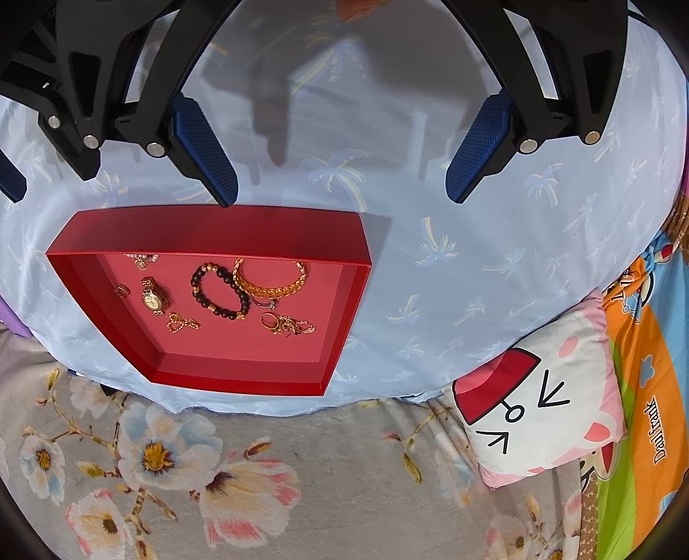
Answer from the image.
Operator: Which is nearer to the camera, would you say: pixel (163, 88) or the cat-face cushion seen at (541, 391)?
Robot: Pixel (163, 88) is closest.
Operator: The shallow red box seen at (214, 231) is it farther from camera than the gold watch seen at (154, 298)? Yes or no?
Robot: no
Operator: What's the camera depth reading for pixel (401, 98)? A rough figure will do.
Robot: Maybe 12 cm.
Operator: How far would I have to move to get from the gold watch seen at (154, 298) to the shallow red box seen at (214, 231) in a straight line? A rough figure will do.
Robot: I'd say 13 cm.
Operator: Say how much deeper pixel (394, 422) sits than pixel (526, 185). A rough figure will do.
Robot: Approximately 32 cm.
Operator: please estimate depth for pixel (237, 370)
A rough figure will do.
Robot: 31 cm, roughly.
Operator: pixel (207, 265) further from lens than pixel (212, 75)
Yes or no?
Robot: yes
